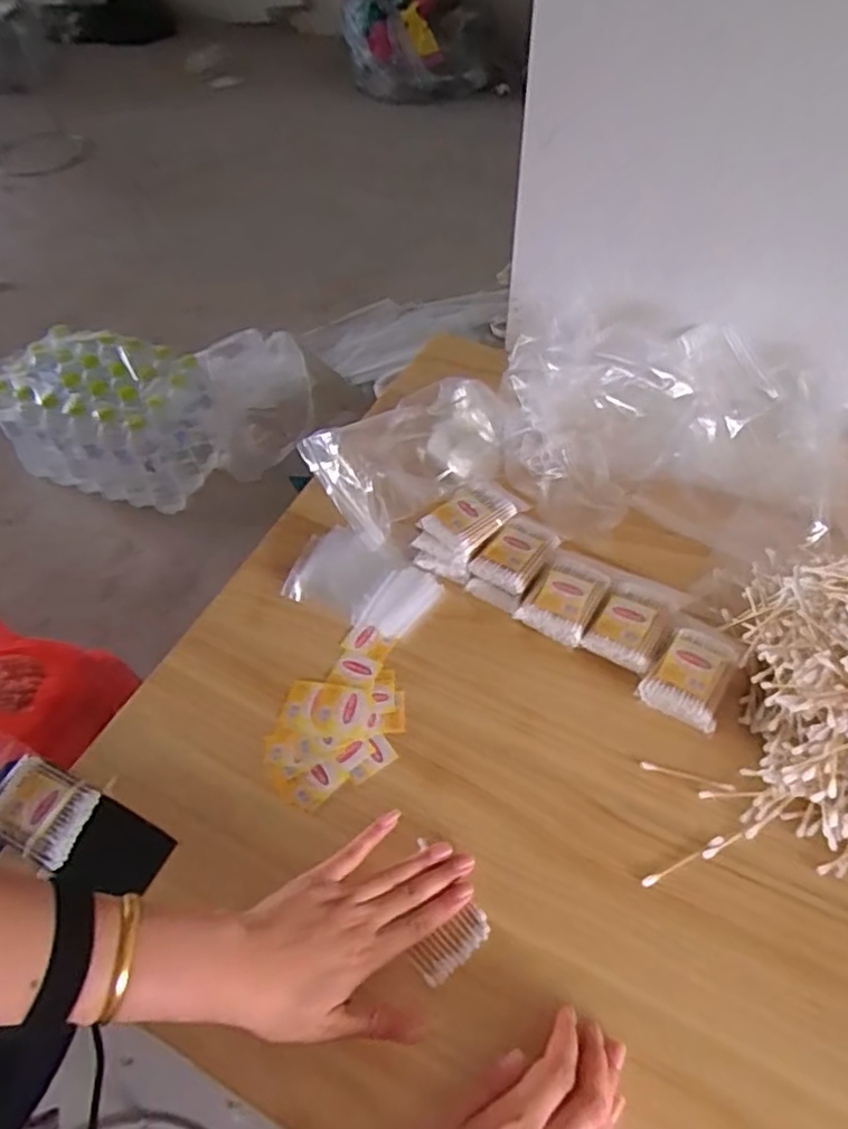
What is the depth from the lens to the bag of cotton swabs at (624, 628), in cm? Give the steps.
Opposite edges: (595, 616), (658, 646)
Real size across the line of sight ≈ 6.1 cm
Apparent size = √((658 - 595)² + (646 - 616)²) = 70 px
Focal length ≈ 700 px
Distance from the camera = focal length · real size / apparent size = 700 · 6.1 / 70 = 61.0 cm
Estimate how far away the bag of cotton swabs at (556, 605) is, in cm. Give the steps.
Opposite edges: (584, 557), (543, 635)
Real size across the line of sight ≈ 8.0 cm
Apparent size = √((584 - 543)² + (635 - 557)²) = 88 px
Distance from the camera = focal length · real size / apparent size = 700 · 8.0 / 88 = 63.6 cm
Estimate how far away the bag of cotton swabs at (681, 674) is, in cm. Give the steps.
Opposite edges: (713, 632), (673, 718)
Real size across the line of sight ≈ 7.9 cm
Apparent size = √((713 - 673)² + (718 - 632)²) = 95 px
Distance from the camera = focal length · real size / apparent size = 700 · 7.9 / 95 = 58.2 cm
